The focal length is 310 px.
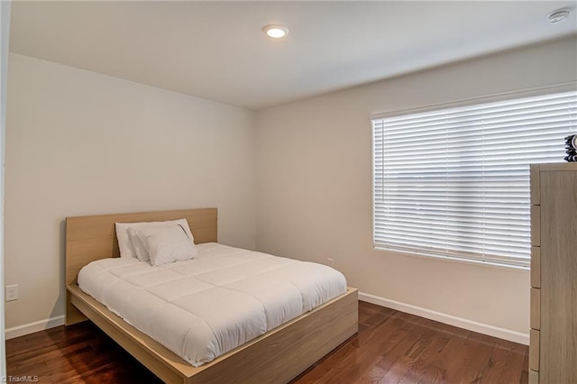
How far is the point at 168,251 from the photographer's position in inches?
116

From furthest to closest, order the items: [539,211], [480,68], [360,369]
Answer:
1. [480,68]
2. [360,369]
3. [539,211]

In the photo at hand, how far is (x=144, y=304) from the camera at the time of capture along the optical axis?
6.57 ft

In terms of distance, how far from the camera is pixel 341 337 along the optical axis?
2574 millimetres

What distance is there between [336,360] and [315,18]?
2.44 m

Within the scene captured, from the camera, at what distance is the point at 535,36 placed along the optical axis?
2.33 m

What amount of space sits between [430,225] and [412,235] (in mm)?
212

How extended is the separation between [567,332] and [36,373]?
3.32 metres

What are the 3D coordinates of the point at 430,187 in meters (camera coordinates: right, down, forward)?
(1.40, -0.05, 3.09)

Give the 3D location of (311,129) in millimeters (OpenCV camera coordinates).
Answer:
(294, -801, 4012)

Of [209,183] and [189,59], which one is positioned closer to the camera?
[189,59]

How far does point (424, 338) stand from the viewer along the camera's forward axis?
2699 millimetres

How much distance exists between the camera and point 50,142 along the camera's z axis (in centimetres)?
286

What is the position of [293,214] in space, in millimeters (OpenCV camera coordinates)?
(67, 300, 4258)

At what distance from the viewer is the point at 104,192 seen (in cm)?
320

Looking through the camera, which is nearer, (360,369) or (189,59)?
(360,369)

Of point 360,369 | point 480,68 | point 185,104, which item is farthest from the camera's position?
point 185,104

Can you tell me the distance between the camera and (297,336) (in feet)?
7.08

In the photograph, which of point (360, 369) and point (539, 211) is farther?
point (360, 369)

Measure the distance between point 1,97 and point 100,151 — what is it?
9.75 ft

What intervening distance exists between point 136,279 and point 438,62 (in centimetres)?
315

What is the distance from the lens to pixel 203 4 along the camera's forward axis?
192 centimetres

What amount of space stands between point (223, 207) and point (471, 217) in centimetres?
295
